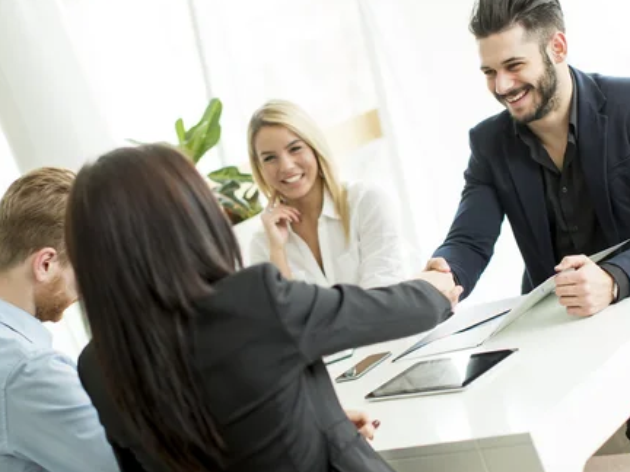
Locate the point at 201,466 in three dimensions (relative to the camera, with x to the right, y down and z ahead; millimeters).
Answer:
(-130, 266, 1003)

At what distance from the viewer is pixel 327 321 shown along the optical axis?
1030mm

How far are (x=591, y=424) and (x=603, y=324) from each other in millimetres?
351

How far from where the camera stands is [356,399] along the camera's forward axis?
1420 mm

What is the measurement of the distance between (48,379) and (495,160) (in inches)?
47.2

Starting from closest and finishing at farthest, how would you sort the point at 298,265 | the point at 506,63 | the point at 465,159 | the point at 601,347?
the point at 601,347 < the point at 506,63 < the point at 298,265 < the point at 465,159

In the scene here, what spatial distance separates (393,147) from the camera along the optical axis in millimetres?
3460

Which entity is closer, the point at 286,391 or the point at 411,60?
the point at 286,391

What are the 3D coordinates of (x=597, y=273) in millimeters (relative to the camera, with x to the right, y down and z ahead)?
(495, 65, 1535)

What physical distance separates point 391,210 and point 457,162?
0.77 meters

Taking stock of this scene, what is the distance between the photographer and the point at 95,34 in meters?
4.88

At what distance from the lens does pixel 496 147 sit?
2114mm

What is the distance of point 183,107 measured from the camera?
4.72 meters

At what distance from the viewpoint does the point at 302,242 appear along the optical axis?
2795 mm

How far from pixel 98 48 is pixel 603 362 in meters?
4.21

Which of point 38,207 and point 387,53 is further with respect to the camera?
point 387,53

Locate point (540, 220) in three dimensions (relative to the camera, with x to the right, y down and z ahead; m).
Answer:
(0.52, -0.04, 2.02)

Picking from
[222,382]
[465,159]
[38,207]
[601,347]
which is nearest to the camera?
[222,382]

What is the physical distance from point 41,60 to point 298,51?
50.3 inches

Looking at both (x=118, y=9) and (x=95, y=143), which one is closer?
(x=95, y=143)

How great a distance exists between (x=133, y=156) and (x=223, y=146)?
3350 mm

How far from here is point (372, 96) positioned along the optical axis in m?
3.76

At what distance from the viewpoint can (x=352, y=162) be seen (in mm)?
3825
